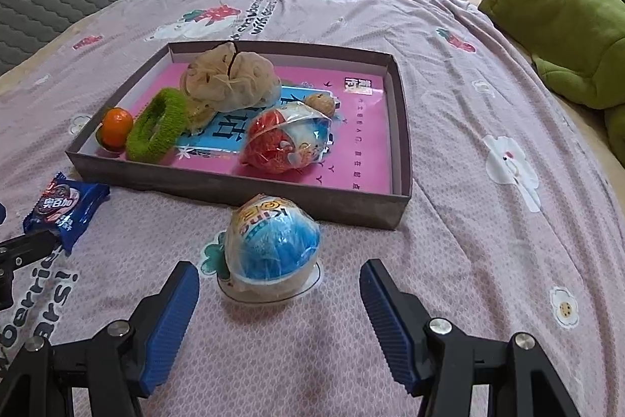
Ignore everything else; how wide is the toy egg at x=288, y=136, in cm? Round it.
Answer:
6cm
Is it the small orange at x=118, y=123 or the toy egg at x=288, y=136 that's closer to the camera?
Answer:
The toy egg
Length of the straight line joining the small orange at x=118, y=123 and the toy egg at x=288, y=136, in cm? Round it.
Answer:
17cm
